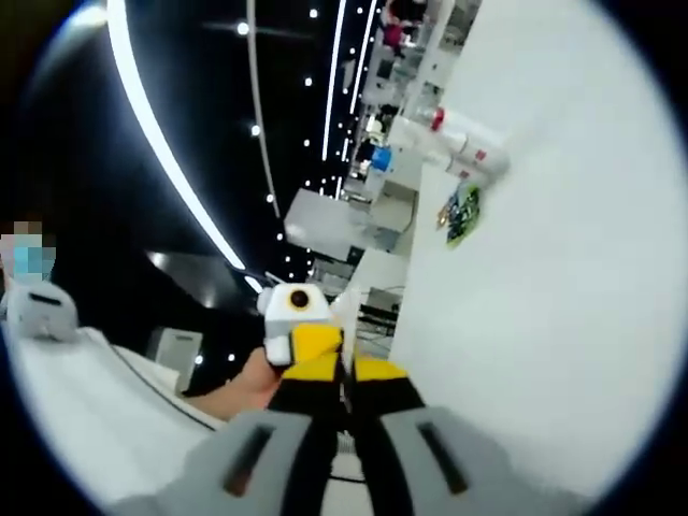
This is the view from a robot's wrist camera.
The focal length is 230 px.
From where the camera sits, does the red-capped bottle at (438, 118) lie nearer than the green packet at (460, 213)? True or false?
true
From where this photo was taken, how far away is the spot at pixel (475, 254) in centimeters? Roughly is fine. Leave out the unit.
30
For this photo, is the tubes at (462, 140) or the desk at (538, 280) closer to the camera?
desk
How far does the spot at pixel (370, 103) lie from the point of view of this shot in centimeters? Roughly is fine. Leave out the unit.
458
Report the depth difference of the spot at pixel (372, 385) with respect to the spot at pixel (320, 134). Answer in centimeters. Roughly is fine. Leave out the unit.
-471
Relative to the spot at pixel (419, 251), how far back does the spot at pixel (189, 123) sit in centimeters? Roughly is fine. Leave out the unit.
106
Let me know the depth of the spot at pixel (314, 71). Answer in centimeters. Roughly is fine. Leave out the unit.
329
